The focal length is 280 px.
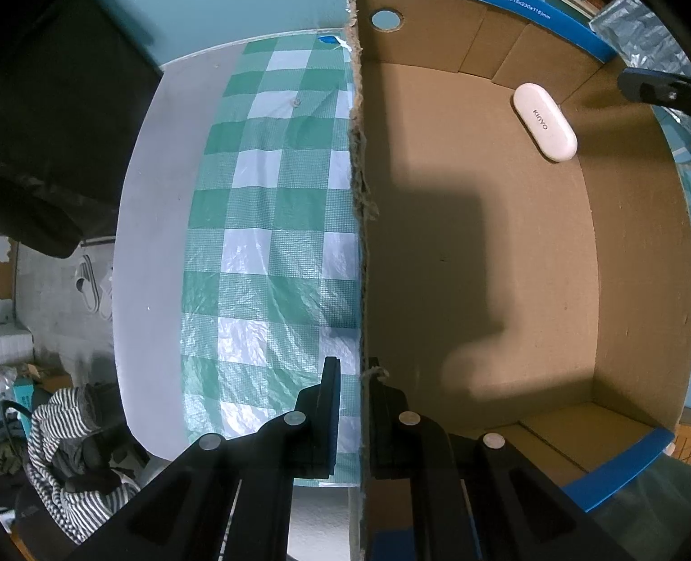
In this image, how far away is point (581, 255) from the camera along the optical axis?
169 millimetres

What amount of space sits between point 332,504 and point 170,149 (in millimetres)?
312

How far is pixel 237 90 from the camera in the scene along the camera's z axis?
0.18 meters

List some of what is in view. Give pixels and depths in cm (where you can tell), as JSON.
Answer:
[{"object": "green checked tablecloth", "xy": [269, 214], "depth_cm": 17.2}, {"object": "brown cardboard box", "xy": [638, 269]}, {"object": "white oval case", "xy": [545, 121], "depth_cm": 14.8}]

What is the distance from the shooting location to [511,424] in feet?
0.53

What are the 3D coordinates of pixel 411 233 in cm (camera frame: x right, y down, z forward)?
(4.2, -3.0, 17.0)

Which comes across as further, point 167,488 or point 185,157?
point 185,157

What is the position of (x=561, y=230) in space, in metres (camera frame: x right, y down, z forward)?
(0.174, -0.042, 0.170)

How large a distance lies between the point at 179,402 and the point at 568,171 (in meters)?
0.38

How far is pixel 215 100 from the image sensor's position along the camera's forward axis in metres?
0.18

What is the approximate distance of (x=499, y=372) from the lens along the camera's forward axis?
0.539ft

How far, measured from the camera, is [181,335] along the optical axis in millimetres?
167

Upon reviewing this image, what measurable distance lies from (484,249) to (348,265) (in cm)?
9.3

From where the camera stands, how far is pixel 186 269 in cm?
17.1

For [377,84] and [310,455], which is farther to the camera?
[377,84]

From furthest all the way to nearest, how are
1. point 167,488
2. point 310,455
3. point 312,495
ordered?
point 312,495
point 310,455
point 167,488

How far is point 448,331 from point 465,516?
136mm

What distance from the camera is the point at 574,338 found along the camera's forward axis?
165 mm
